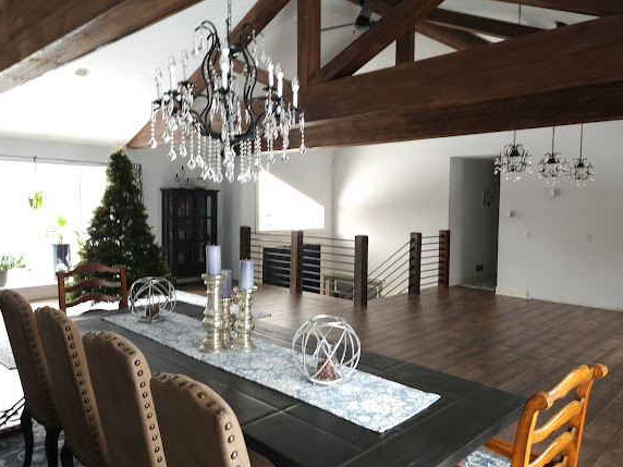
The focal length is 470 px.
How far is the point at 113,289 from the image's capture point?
598cm

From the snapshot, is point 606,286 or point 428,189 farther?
point 428,189

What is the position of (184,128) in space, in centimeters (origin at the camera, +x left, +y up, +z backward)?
(81, 67, -305)

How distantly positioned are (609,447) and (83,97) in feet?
20.9

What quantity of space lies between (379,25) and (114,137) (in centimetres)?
473

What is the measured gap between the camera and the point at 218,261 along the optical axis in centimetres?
221

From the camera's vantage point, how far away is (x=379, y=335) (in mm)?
4931

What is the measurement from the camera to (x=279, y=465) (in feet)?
4.49

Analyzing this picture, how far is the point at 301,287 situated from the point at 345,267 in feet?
8.25

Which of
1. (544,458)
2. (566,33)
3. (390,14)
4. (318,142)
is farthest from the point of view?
(318,142)

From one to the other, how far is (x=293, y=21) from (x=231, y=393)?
15.7 ft

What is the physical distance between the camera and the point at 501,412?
1.62m

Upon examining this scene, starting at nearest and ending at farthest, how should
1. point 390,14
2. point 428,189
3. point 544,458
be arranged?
point 544,458 → point 390,14 → point 428,189

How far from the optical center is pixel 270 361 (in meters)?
2.06

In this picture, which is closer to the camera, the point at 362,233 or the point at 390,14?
the point at 390,14

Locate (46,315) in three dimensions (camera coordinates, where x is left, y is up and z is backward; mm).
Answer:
(1017, -313, -1869)

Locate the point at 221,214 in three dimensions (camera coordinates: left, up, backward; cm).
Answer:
(167, 35, -891)

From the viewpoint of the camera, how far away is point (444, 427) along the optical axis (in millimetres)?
1503

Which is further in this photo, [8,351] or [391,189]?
[391,189]

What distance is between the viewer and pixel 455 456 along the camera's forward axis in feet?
4.43

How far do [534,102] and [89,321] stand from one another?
14.6ft

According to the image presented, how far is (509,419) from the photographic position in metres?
1.61

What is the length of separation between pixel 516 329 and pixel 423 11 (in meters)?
3.58
